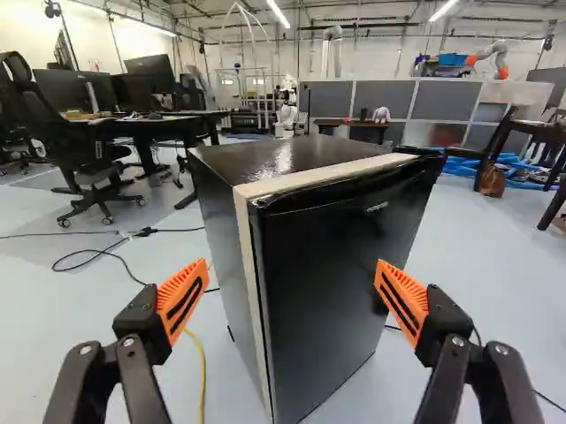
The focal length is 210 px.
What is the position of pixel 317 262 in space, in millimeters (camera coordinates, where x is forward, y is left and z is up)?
(357, -44, -72)

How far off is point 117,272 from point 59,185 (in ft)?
7.84

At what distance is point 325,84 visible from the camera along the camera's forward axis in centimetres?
327.3

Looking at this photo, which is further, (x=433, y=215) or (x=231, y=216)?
(x=433, y=215)

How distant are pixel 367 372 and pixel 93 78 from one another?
10.075 ft

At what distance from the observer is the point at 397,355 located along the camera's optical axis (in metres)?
0.85

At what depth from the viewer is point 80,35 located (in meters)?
4.34

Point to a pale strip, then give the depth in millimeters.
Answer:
(248, 265), 350 millimeters

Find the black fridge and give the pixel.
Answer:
(217, 238)

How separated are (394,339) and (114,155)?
7.453 feet

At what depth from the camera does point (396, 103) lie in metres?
3.16

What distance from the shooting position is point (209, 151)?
0.50 metres

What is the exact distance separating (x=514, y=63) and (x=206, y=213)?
32.943 ft

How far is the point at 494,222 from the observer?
5.991ft

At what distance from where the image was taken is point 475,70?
302.5 cm

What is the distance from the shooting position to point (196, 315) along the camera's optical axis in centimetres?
98.9

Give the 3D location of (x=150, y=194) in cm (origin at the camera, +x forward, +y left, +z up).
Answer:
(230.4, 154.6, 28.1)

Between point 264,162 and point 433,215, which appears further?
point 433,215

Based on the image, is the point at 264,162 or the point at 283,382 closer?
the point at 264,162
